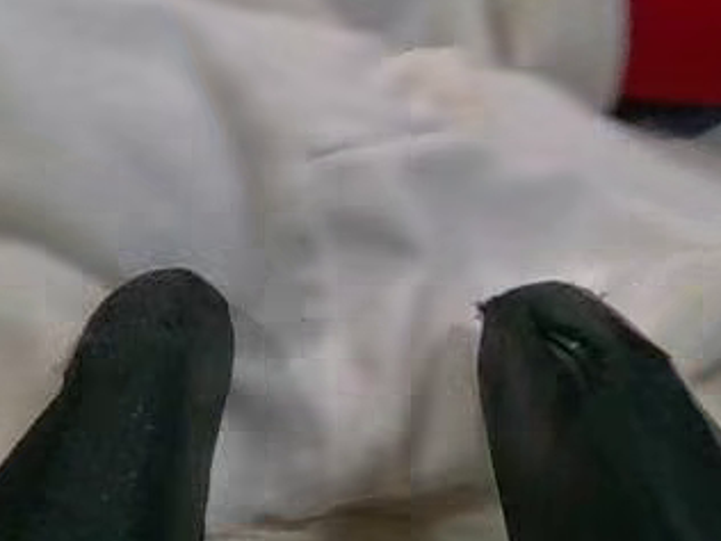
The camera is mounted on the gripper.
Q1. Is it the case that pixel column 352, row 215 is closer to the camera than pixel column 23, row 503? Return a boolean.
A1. False

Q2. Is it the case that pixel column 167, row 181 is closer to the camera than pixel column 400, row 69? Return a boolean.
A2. True

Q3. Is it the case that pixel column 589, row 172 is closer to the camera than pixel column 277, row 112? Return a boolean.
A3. False

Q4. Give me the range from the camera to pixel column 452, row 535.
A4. About 11.1cm

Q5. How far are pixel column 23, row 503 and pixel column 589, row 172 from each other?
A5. About 11.4cm

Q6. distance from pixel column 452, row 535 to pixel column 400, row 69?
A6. About 7.4cm

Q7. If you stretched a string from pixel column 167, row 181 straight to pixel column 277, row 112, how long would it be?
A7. About 2.5cm

